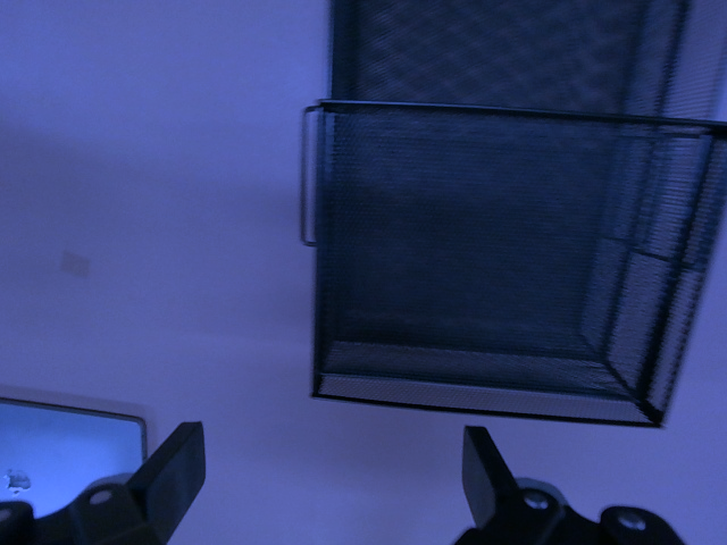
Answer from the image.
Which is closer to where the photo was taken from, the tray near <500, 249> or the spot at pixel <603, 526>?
the spot at pixel <603, 526>
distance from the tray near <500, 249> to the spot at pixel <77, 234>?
approx. 43.2cm
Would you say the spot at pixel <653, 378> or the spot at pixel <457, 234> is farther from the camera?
the spot at pixel <457, 234>
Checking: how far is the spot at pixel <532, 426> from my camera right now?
approx. 48.0cm
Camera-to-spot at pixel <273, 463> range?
approx. 51.5cm
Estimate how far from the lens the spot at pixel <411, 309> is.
approx. 45.1cm
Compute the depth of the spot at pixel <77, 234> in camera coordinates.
approx. 45.3cm
